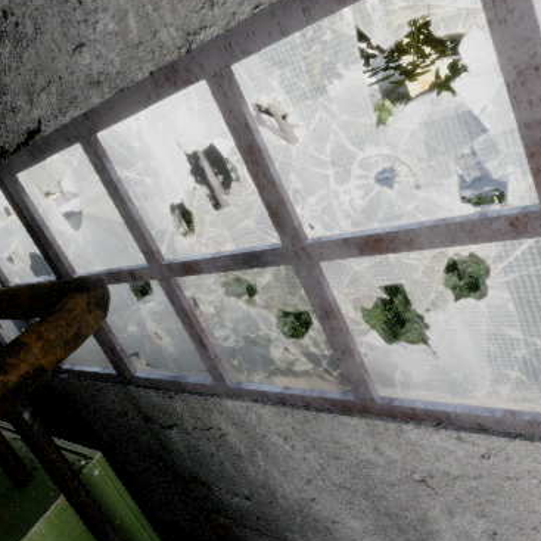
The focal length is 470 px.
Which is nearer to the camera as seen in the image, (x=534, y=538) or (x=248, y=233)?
(x=534, y=538)

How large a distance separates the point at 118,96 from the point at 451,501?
3.31 m

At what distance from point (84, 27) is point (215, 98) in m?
0.92

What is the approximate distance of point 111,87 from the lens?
2668 mm

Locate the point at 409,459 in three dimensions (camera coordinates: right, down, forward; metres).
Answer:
(0.87, 1.18, 3.27)

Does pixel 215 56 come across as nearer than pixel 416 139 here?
Yes

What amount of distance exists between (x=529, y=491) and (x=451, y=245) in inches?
62.2

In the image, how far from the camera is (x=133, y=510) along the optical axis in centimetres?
361

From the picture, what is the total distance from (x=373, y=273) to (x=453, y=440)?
7.52 metres

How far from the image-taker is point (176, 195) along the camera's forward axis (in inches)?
876

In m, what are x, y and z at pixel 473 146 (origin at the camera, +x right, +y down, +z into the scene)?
(6.02, -3.79, 14.31)

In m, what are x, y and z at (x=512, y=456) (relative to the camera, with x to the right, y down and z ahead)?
(1.29, 0.98, 2.81)

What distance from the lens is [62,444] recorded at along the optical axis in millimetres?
3693

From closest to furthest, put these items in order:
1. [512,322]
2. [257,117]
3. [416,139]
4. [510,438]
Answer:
[257,117], [510,438], [512,322], [416,139]

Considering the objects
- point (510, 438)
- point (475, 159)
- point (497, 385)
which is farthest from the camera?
point (475, 159)

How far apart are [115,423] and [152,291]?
9.79m

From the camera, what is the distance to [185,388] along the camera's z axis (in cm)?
438

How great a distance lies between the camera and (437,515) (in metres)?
3.47

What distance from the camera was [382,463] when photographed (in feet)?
11.3

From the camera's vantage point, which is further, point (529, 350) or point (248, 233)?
point (248, 233)

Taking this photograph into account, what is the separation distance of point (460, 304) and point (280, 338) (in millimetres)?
3251

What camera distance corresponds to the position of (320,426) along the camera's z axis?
3568 mm

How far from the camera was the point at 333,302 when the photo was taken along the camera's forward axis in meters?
2.90
